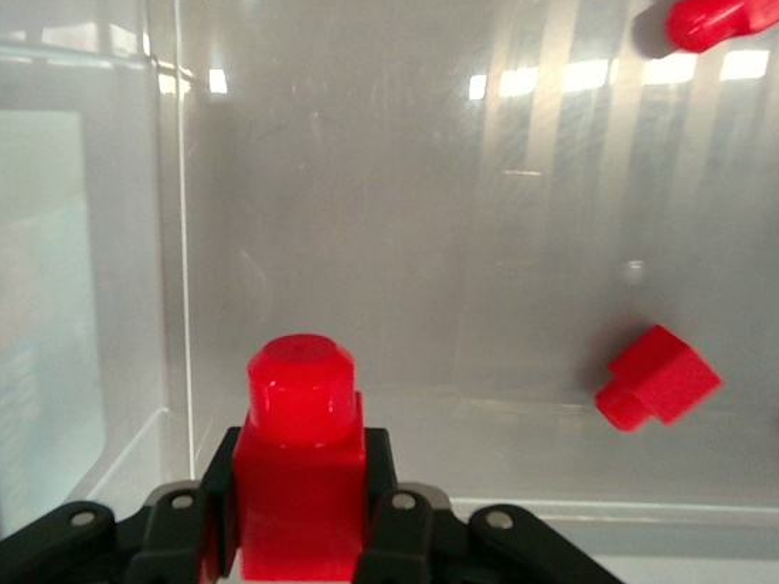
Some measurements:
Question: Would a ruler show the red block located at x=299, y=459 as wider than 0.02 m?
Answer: yes

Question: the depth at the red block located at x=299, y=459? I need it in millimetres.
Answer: Maybe 129 mm.

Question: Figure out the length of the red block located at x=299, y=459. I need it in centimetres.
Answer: Around 6.1 cm long.

